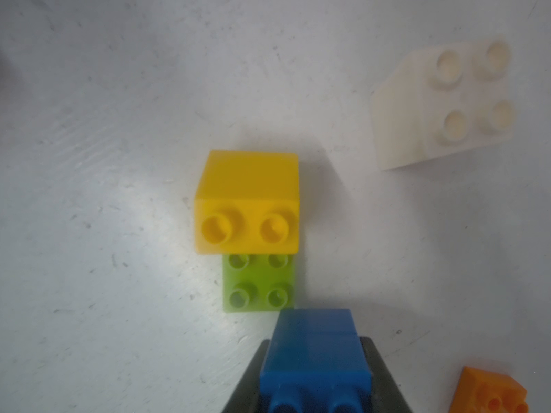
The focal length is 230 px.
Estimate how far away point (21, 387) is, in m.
0.10
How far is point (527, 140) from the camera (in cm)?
11.7
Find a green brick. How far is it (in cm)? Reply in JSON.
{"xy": [258, 276], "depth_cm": 9.6}
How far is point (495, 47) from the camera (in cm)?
7.2
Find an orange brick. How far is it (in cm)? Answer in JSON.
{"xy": [488, 392], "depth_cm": 11.9}
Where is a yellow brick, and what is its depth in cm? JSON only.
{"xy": [247, 194], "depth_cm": 7.6}
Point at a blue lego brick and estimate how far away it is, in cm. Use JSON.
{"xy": [316, 372], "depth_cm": 6.7}
